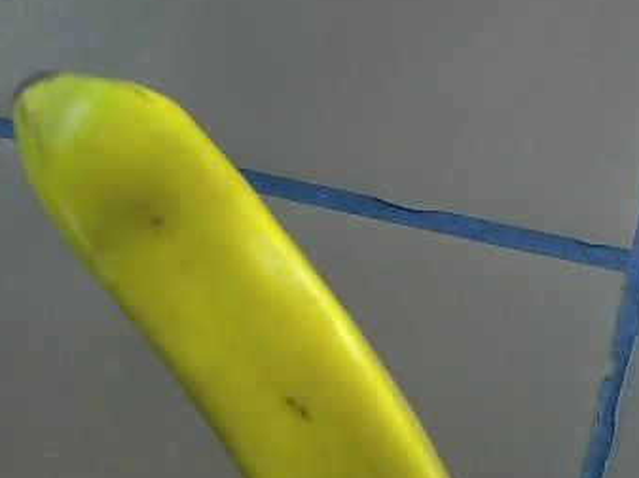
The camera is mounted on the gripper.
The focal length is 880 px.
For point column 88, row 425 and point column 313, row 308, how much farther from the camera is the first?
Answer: 23 cm.
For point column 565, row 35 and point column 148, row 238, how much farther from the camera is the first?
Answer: 25 cm.
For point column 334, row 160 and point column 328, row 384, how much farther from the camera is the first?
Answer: 26 cm.
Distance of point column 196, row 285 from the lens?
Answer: 14 cm.
